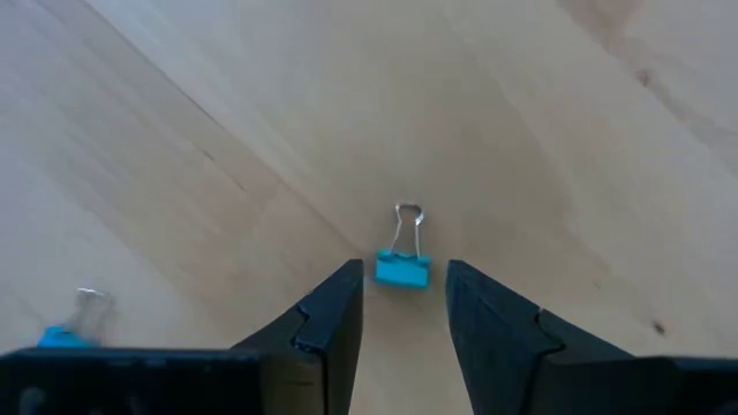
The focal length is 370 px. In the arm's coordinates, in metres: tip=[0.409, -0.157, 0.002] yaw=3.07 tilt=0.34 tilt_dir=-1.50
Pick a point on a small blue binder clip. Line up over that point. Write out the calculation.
Small blue binder clip: pixel (404, 269)
Going straight down, the gripper lands at: (406, 272)
Offset right in the image: about 0.000 m
Offset up in the image: about 0.001 m
Image right, in the arm's axes = (cos(yaw), sin(yaw)) = (cos(3.07), sin(3.07)) = (-0.997, 0.072)
Image up, in the arm's axes = (-sin(yaw), cos(yaw)) = (-0.072, -0.997)
Move = offset right * image right + offset up * image up = 0.000 * (-0.997, 0.072) + 0.001 * (-0.072, -0.997) = (0.000, -0.001) m
Goal = tip + move = (0.409, -0.157) + (0.000, -0.001) = (0.409, -0.158) m
Distance to move = sqrt(0.000^2 + (-0.001)^2) = 0.001 m
Lined up before moving (within 0.02 m)? 0.001 < 0.02, so yes
